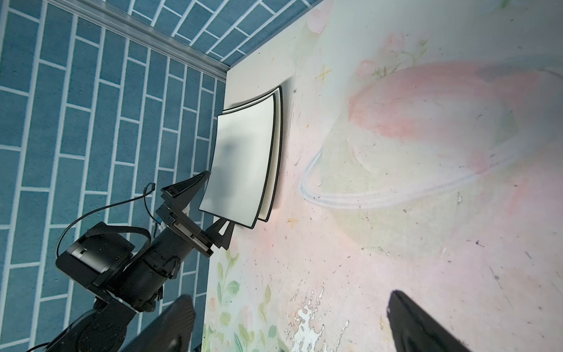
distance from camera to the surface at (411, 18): 24 cm
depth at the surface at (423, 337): 6 cm
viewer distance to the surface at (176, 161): 55 cm
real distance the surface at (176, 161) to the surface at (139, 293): 33 cm
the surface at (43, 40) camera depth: 41 cm
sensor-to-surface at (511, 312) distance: 16 cm
